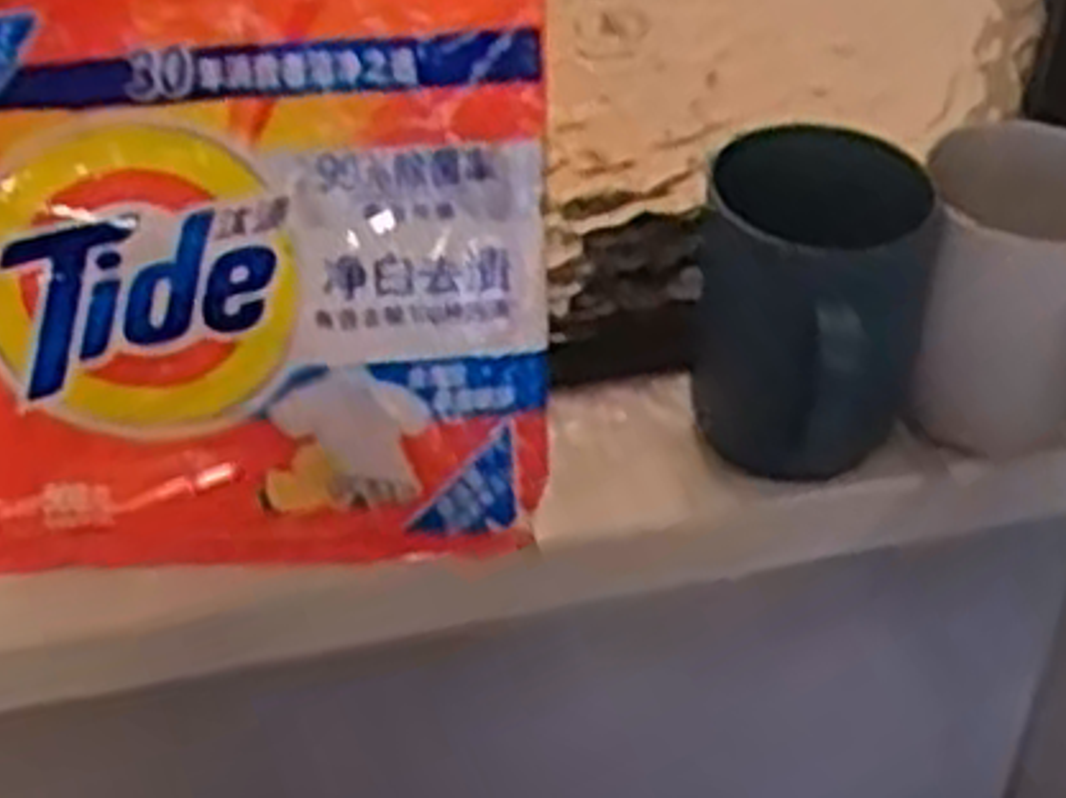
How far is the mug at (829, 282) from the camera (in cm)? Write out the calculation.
Endpoints: (829, 124), (799, 482)
Physical size: about 13.5 cm
Size in pixels = sqrt((829 - 799)^2 + (482 - 124)^2) = 359 px
Focal length: about 1670 px
Distance = focal length * physical size / size in pixels = 1670 * 13.5 / 359 = 62.8 cm
